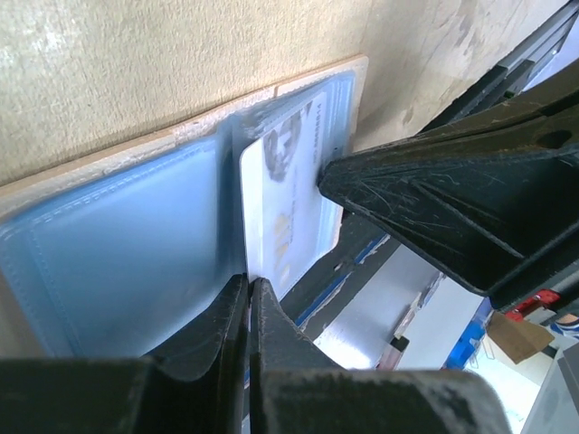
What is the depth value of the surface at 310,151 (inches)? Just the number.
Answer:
6.0
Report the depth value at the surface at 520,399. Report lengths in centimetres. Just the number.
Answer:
271.7
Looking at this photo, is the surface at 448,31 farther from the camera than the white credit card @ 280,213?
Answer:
Yes.
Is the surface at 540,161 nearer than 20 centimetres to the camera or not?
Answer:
Yes.
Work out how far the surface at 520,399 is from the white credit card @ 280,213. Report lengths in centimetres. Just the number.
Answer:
327.4
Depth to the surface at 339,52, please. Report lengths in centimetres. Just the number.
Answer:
14.8
